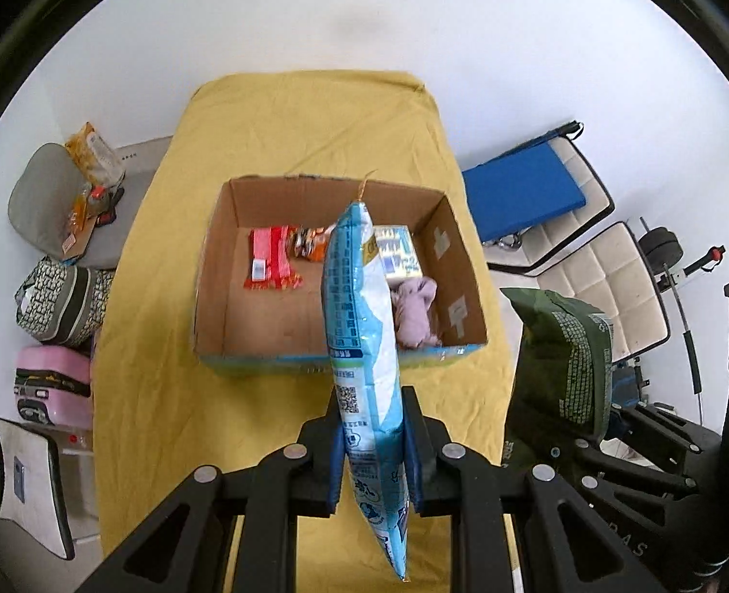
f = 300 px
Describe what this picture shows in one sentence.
A black gripper holds a blue and white packet in front of an open cardboard box with several items in it, on a table covered with a yellow cloth.

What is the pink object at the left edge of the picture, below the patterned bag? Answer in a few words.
A pink bag or case

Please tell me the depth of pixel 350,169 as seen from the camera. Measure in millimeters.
571 mm

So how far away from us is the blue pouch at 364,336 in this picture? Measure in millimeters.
84 mm

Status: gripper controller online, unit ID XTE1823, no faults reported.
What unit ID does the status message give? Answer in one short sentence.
The unit ID is XTE1823.

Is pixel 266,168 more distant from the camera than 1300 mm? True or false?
false

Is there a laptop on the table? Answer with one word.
No

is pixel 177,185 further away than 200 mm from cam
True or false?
true

